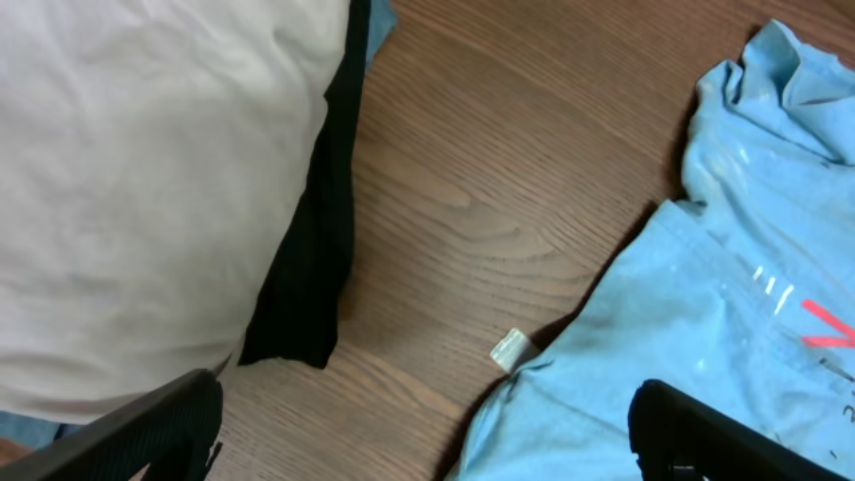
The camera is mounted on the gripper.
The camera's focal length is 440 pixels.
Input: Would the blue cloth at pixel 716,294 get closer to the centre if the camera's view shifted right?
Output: yes
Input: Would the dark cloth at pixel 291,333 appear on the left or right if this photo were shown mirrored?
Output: right
